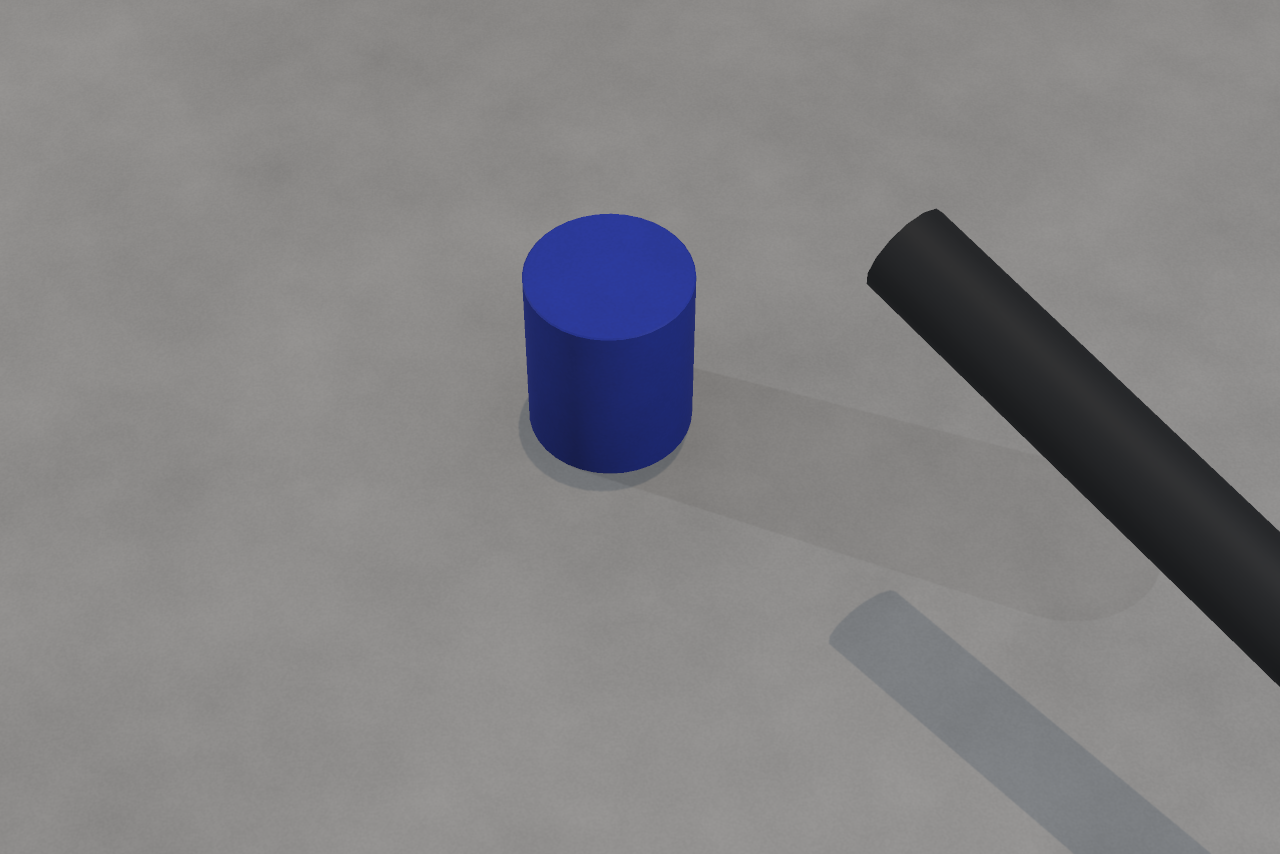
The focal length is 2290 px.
Question: which one closer to camera, point <744, 733> or point <1118, 521>? Reply in plain English.
Answer: Point <1118, 521> is closer to the camera.

Question: What is the true 3D distance from point <1079, 482> to the cylinder located at <609, 342> in meters? Reply in plain English.
Answer: I'd say 0.137 meters.

Question: What's the camera's distance to point <867, 824> in meters? Reply in plain English.
Answer: About 0.526 meters.

Question: Estimate the real-world distance between point <1087, 338> and point <867, 824>. Measure in meters. Reply in plain English.
Answer: Straight line: 0.165 meters.

Question: Is point <1087, 338> in front of point <1055, 769>, as seen from the camera? (Y/N)
Answer: N

Question: From where this photo was taken, how far away is the cylinder located at <609, 342> in meters? Reply in plain English.
Answer: 0.552 meters.

Question: Work out how far point <580, 439> is from the camera's viewpoint. Measure in meters. Reply in plain English.
Answer: Around 0.583 meters.

